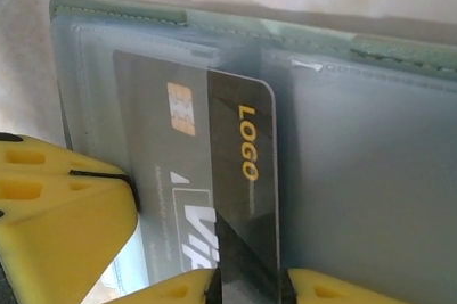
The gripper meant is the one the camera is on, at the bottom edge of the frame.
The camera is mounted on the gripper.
What's the camera's distance to the black card located at (247,145)?
(A) 9.2 centimeters
(B) 16.6 centimeters
Answer:
(A) 9.2 centimeters
What vertical jog, in the tool frame, puts the fingertips in line with the black card located at (247,145)?
(A) 2.8 centimeters down
(B) 2.8 centimeters up
Answer:
(B) 2.8 centimeters up
How far should the hand move laterally to line up with the black card located at (247,145)?
Answer:
0.1 centimeters to the left
